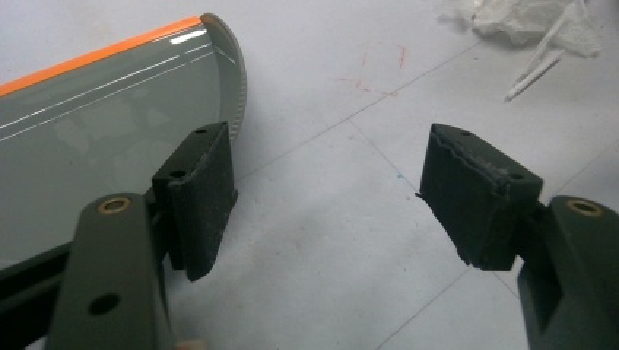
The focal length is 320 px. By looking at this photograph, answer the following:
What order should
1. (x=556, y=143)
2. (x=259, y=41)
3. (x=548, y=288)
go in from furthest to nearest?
(x=259, y=41) → (x=556, y=143) → (x=548, y=288)

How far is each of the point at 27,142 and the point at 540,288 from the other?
0.724 feet

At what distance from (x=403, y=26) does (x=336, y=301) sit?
17.8 cm

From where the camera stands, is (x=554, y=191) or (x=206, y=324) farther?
(x=554, y=191)

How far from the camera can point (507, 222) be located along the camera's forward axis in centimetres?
7.7

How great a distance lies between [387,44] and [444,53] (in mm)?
36

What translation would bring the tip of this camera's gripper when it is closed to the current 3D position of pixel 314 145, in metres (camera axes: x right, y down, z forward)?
(-0.002, -0.011, 0.057)

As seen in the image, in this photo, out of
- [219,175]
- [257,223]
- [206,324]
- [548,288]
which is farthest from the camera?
[257,223]

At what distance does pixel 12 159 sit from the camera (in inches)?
6.16

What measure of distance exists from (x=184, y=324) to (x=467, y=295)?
11.5cm

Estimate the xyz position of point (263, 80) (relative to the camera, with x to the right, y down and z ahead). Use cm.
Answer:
(-2.7, -5.5, 18.6)

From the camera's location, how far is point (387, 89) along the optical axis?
18.4 cm

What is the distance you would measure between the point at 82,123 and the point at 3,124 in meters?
0.04

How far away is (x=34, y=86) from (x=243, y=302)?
170 mm

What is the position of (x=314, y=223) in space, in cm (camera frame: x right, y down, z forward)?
(0.2, 2.2, 14.5)

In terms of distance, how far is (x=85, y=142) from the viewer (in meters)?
0.16

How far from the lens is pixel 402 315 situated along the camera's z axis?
12.7cm

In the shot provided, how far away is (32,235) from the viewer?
13.9 cm

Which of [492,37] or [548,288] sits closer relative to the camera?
[548,288]

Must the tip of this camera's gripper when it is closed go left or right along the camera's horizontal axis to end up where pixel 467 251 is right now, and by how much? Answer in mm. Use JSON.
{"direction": "right", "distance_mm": 39}

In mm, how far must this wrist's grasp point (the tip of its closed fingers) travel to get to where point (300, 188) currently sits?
47

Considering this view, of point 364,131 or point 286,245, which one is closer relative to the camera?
point 286,245

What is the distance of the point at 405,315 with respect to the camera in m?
0.13

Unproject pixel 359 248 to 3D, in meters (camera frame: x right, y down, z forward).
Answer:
(0.022, 0.032, 0.139)

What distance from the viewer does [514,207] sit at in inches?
2.98

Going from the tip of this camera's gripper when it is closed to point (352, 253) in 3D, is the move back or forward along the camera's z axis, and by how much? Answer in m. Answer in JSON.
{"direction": "forward", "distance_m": 0.031}

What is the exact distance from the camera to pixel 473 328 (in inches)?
4.89
